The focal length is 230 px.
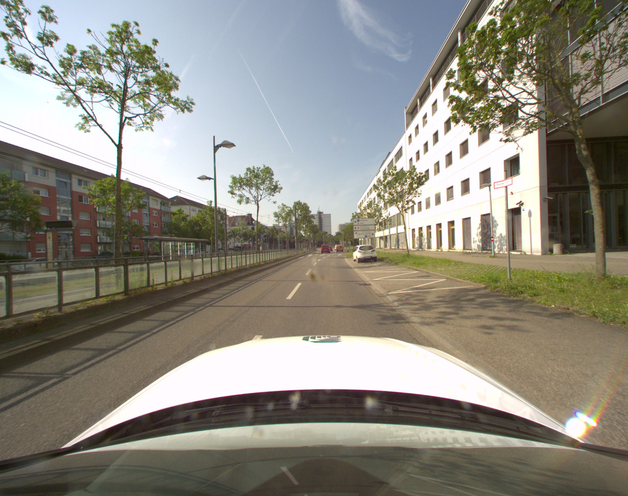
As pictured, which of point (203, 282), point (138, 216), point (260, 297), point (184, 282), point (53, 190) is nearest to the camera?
point (260, 297)

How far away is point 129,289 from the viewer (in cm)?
595

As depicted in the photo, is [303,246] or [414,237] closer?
[414,237]

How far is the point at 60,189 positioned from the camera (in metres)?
37.5

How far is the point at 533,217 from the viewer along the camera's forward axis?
14431 millimetres

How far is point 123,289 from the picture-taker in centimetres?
586

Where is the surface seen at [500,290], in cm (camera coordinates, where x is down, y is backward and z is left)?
(119, -642, -499)

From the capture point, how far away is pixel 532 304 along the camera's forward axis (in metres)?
5.18

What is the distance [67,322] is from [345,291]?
6763 mm

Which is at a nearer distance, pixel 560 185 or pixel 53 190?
pixel 560 185

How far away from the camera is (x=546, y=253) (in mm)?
13925

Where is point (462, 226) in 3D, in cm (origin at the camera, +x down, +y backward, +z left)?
(-184, -2212, -1358)

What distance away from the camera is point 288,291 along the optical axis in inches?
319

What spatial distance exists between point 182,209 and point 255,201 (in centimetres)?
6121

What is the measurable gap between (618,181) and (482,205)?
6.95 m

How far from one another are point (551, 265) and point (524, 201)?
793cm

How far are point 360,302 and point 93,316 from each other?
5923 millimetres

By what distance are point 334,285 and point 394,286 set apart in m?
2.27

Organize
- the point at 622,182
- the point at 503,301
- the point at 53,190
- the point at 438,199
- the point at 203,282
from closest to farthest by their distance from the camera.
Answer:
the point at 503,301 < the point at 203,282 < the point at 622,182 < the point at 438,199 < the point at 53,190

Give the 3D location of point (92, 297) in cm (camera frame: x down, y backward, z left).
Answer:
(108, -504, 485)

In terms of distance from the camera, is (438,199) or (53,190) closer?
(438,199)

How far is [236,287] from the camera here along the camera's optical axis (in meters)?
8.91

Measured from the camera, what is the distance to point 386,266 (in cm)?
1558
